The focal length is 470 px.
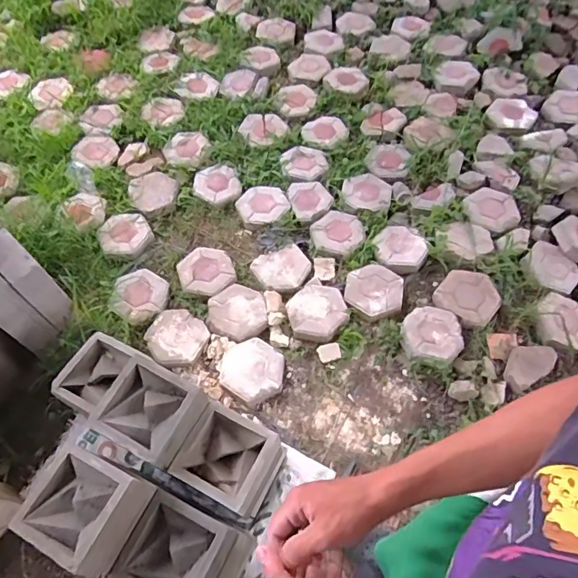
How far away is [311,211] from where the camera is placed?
1.770m

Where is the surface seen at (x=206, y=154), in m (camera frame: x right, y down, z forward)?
(-0.329, -0.539, 1.885)

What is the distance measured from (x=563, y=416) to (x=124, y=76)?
85.09 inches

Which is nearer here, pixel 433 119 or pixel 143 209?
pixel 143 209

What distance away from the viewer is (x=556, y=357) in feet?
4.864

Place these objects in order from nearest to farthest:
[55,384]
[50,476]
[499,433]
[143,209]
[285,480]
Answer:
[499,433] → [50,476] → [55,384] → [285,480] → [143,209]

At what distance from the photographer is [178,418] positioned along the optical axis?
106.7 cm

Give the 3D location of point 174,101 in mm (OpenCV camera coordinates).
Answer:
(-488, -799, 2005)

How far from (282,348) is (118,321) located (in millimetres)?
540

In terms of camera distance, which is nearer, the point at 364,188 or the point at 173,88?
the point at 364,188

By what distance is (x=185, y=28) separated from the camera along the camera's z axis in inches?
86.01

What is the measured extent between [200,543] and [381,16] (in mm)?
2285

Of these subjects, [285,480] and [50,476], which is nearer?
[50,476]

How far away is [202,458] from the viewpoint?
1.129 metres

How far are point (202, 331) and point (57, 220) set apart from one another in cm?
66.8

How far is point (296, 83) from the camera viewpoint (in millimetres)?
2072

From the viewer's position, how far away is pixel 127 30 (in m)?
2.144

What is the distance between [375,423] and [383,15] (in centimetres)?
189.1

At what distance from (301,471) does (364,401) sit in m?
0.284

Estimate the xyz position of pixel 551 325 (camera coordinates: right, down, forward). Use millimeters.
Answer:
(876, 122, 1550)

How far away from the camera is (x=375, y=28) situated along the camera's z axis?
2208 mm

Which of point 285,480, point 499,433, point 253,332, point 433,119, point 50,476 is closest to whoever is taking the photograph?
point 499,433

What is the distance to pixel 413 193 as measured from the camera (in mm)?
1814
